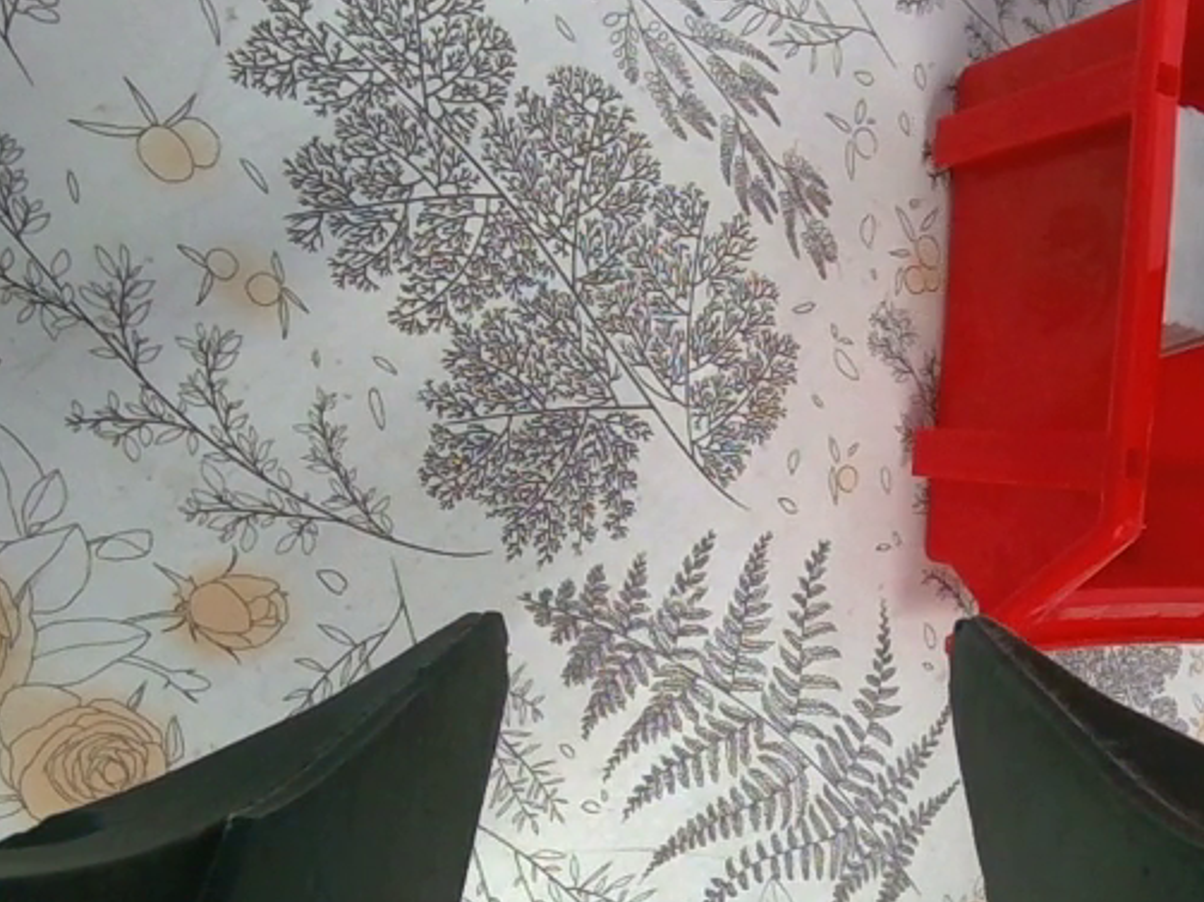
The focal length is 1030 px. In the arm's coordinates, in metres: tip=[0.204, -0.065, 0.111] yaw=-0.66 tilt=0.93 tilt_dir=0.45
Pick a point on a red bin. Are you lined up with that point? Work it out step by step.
Red bin: pixel (1073, 527)
Spot straight below the gripper: (498, 562)
Error right in the picture ≈ 0.130 m
Error up in the picture ≈ 0.007 m
Picture right, in the arm's axes = (cos(yaw), sin(yaw)) = (cos(-0.66), sin(-0.66)) = (0.790, -0.613)
Picture up, in the arm's axes = (-sin(yaw), cos(yaw)) = (0.613, 0.790)
Move = error right × picture right + error up × picture up = 0.130 × (0.790, -0.613) + 0.007 × (0.613, 0.790) = (0.107, -0.074) m
Target = tip + move = (0.204, -0.065) + (0.107, -0.074) = (0.311, -0.139) m
Distance to move = √(0.107² + (-0.074)²) = 0.130 m
Lined up (within 0.02 m)? 0.130 ≥ 0.02, so no
